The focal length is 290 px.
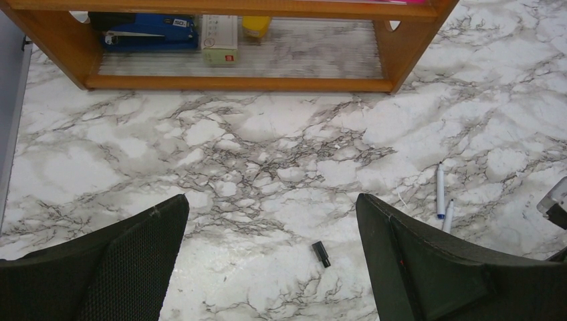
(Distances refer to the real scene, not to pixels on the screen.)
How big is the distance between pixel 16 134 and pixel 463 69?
724 millimetres

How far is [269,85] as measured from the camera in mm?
443

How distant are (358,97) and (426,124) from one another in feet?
0.384

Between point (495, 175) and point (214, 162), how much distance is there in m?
0.419

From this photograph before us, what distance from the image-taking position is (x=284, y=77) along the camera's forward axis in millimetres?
451

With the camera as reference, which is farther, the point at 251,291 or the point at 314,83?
the point at 314,83

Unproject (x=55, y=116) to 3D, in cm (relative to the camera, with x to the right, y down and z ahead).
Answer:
(-34.7, -7.1, 43.0)

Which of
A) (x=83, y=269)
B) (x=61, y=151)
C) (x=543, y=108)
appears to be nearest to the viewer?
(x=83, y=269)

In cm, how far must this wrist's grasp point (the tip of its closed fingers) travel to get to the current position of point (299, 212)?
25.4

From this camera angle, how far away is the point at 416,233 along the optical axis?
0.090 m

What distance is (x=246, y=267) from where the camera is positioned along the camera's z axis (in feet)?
1.205

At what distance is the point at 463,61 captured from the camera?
51.4 centimetres

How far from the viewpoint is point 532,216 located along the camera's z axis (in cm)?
41.3

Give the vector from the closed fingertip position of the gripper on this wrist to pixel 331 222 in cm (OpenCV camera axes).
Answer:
(7.0, 6.1, 24.5)

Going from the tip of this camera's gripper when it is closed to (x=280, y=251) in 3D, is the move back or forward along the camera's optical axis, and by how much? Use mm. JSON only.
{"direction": "forward", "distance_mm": 228}

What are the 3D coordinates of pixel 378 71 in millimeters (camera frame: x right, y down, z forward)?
(157, -158, 492)

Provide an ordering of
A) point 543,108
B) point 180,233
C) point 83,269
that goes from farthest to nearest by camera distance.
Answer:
point 543,108
point 180,233
point 83,269

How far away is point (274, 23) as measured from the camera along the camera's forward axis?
0.519 meters

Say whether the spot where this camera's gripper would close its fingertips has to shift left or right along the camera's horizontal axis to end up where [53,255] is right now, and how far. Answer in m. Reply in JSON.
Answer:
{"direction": "left", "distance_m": 0.052}

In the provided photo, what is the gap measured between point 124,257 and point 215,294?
0.298 m

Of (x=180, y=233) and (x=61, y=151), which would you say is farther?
(x=61, y=151)

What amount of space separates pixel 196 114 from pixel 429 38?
337mm

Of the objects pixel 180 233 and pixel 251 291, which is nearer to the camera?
pixel 180 233

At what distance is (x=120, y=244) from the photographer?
87mm

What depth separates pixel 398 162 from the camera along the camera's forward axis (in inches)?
17.05

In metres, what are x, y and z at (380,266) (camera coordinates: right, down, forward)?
(0.037, 0.040, 0.114)

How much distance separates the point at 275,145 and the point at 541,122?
17.39 inches
